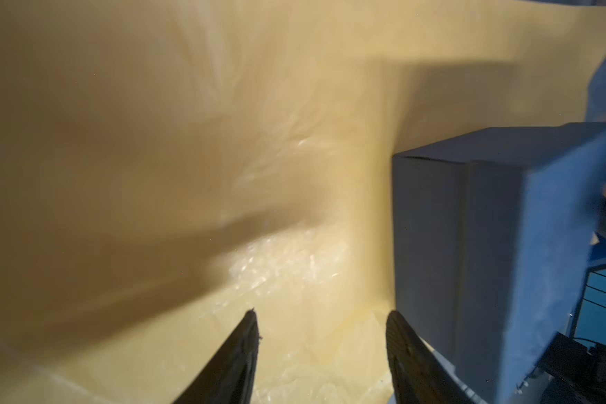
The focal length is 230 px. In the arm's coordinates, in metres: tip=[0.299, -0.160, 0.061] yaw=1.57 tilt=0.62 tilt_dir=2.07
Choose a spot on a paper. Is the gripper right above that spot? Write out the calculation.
Paper: at (208, 119)
Going straight down, the gripper lands at: (286, 278)
Error right in the image ≈ -0.032 m
Error up in the image ≈ 0.077 m
Image right, in the arm's axes = (cos(yaw), sin(yaw)) = (cos(1.57), sin(1.57)) = (0.001, 1.000)
Image up, in the arm's axes = (-sin(yaw), cos(yaw)) = (-1.000, 0.001)
Move = error right · image right + error up · image up = -0.032 · (0.001, 1.000) + 0.077 · (-1.000, 0.001) = (-0.077, -0.032) m
New position = tip + move = (0.299, -0.160) + (-0.077, -0.032) = (0.222, -0.192) m
Distance to move = √((-0.077)² + (-0.032)²) = 0.083 m
Lined up (within 0.02 m)? 0.083 ≥ 0.02, so no
